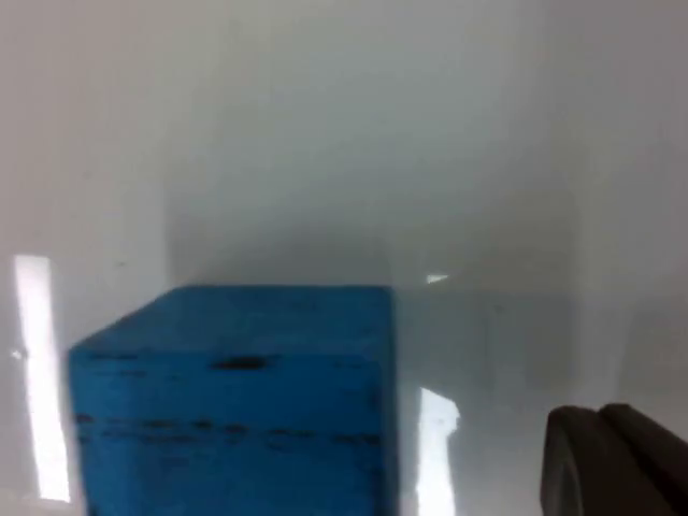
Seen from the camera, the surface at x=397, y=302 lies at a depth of 15 centimeters.
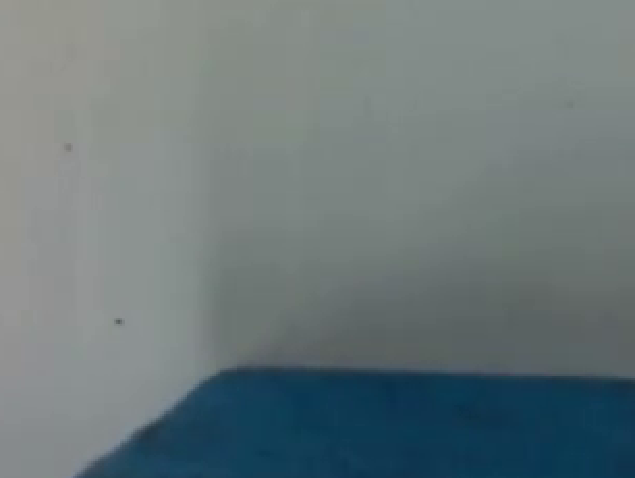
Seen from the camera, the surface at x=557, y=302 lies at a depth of 14 centimeters.
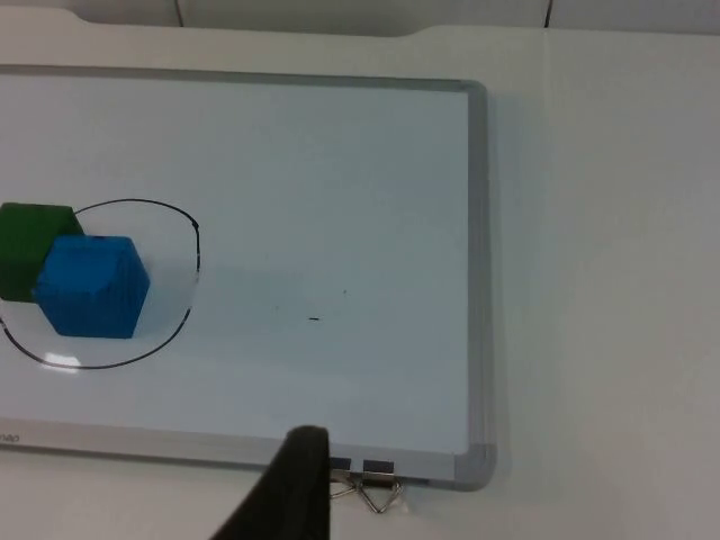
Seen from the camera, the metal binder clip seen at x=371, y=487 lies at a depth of 40 centimeters.
